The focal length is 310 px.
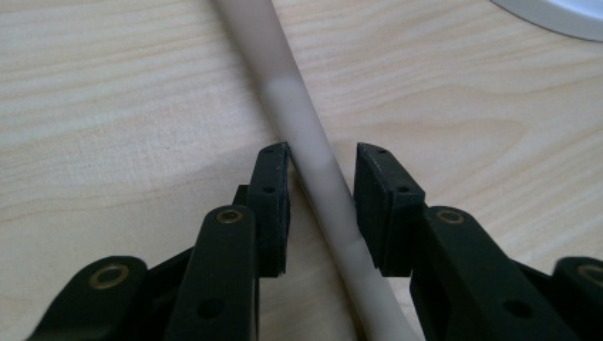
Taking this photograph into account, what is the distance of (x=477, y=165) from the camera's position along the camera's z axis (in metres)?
0.13

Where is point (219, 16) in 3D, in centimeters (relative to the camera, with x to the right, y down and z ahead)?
(-3.4, -6.4, 12.8)

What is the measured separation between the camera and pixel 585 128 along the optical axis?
13.7 cm

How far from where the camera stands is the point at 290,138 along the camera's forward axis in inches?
3.89

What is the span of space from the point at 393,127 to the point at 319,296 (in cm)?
7.2

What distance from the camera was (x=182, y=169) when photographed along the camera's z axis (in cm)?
11.4

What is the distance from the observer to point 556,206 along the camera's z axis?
128mm

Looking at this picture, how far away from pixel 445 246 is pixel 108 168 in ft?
0.36

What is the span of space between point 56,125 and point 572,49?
0.22 meters

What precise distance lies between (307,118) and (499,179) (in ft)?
0.29

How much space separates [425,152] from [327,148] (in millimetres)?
50

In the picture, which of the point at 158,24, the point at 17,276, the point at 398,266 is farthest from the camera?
the point at 158,24

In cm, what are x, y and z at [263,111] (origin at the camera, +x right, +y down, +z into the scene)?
(-1.5, -2.3, 12.2)

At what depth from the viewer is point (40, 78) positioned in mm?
114

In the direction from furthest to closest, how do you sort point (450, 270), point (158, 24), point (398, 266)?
point (158, 24)
point (398, 266)
point (450, 270)

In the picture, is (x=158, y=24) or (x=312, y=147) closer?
(x=312, y=147)

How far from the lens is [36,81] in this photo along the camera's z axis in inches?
4.48

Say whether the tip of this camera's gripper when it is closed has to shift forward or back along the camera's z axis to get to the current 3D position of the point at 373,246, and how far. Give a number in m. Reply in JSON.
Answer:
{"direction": "back", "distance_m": 0.027}

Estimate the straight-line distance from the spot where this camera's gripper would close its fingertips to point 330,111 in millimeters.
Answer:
29

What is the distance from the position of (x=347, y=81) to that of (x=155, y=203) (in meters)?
0.09

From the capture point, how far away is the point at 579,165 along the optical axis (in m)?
0.13

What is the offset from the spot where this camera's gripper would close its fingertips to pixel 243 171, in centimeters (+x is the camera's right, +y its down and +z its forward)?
(-3.1, -0.2, 0.5)

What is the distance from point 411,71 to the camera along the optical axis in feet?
0.44

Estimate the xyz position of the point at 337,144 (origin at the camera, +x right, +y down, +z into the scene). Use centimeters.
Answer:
(1.4, -1.1, 12.2)

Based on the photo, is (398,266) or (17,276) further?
(17,276)

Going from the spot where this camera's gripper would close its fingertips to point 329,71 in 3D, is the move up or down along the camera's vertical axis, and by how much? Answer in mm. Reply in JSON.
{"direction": "up", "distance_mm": 43}

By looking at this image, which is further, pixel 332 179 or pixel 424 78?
pixel 424 78
